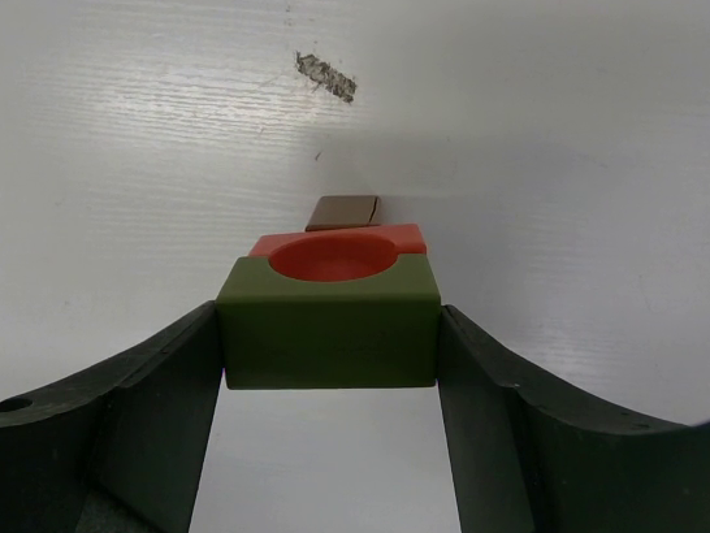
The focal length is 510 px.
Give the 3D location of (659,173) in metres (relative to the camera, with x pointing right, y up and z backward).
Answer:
(0.144, 0.044, -0.239)

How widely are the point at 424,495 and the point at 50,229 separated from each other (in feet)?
0.830

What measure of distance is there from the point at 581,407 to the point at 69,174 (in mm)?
254

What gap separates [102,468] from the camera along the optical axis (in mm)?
75

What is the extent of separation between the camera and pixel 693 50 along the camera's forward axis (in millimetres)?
221

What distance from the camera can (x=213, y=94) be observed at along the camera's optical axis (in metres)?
0.234

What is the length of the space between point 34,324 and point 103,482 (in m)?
0.242

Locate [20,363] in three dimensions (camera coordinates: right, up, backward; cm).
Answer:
(-18.8, -5.4, -28.3)

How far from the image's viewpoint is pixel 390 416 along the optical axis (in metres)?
0.285

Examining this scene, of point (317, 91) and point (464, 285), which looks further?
point (464, 285)

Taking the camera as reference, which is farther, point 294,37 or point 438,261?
point 438,261

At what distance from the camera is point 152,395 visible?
3.68 inches

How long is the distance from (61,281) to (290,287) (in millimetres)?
187

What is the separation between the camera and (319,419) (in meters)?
0.287

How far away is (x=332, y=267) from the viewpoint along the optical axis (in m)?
0.166

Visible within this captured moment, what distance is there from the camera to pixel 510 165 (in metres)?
0.240

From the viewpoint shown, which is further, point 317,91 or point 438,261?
point 438,261

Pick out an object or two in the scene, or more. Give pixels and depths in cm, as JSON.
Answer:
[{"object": "brown block", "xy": [343, 211], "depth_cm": 21.8}, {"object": "green block", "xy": [328, 351], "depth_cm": 13.8}, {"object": "red block", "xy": [336, 251], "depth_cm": 17.3}]
